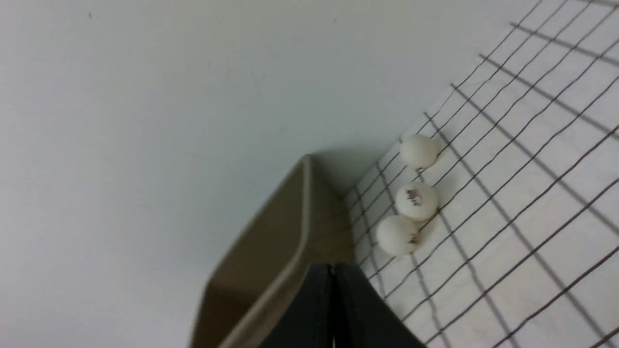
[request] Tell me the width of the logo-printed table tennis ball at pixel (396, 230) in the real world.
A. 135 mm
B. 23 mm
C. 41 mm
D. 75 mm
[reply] C
